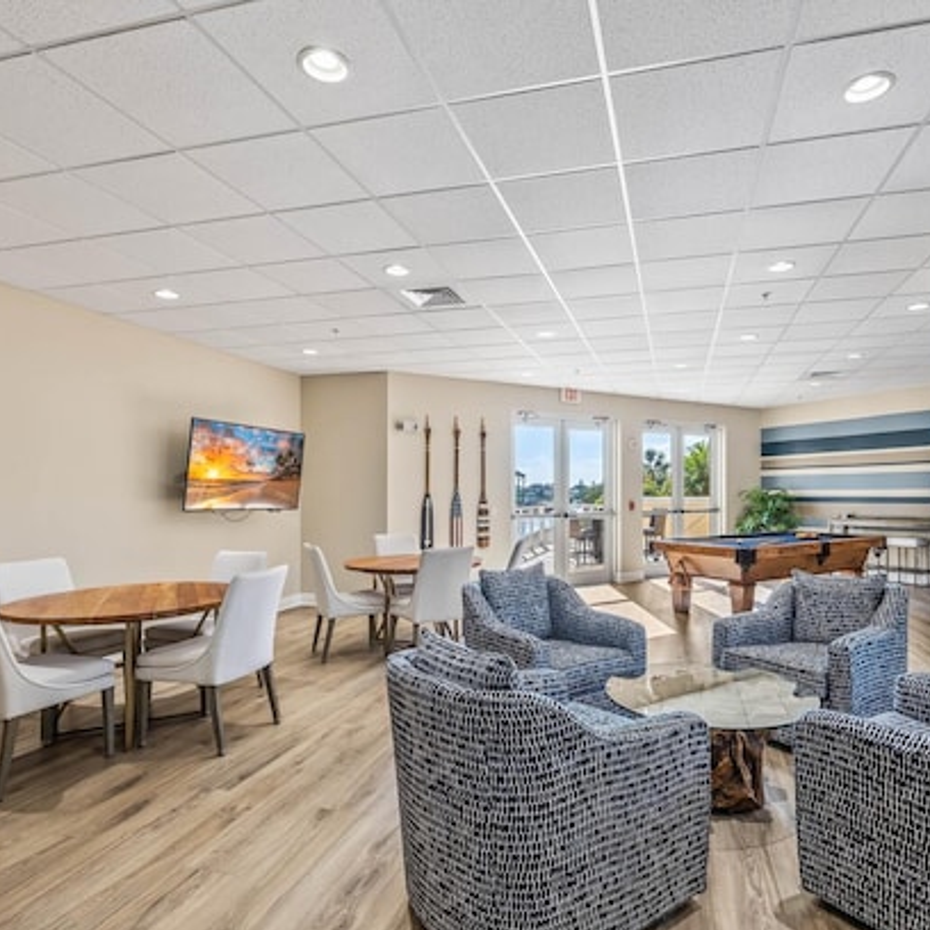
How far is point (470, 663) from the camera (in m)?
1.84
